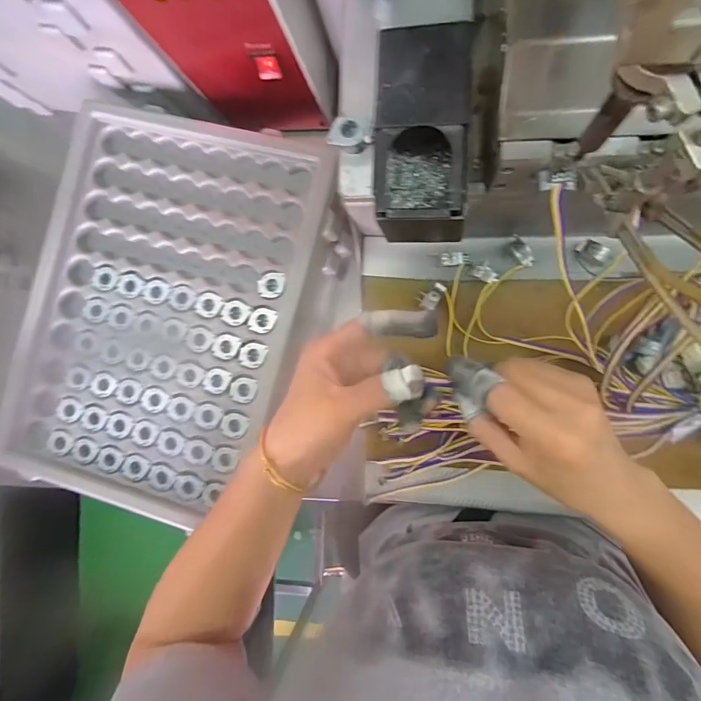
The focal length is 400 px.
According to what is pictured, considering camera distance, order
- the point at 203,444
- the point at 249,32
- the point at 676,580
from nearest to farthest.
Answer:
the point at 676,580 < the point at 249,32 < the point at 203,444

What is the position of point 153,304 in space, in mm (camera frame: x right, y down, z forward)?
(-201, -50, 425)

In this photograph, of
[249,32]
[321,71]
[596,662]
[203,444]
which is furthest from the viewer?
[203,444]

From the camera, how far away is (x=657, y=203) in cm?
16.1

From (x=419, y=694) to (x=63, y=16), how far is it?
0.538m

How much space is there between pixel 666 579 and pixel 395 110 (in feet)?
1.063

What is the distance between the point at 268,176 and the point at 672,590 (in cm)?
46.9

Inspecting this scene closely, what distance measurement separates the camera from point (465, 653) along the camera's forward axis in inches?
8.01

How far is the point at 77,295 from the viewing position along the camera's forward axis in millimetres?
445

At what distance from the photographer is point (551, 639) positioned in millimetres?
202

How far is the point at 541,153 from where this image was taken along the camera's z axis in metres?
0.211

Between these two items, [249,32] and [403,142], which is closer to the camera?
[403,142]

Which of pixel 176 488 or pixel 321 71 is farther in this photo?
pixel 176 488

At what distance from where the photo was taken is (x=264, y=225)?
1.332 feet

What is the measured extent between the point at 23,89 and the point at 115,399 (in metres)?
0.391

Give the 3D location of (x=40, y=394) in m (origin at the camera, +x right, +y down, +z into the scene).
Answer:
(-0.328, 0.045, 0.452)

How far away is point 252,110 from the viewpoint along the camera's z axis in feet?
1.364

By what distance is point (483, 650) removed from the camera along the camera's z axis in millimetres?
203

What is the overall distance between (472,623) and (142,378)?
0.368 m

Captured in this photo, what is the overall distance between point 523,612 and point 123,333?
426mm

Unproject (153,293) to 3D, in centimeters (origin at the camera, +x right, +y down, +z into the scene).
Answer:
(-20.1, -6.0, 42.4)

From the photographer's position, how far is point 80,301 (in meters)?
0.444

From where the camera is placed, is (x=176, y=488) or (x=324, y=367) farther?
(x=176, y=488)
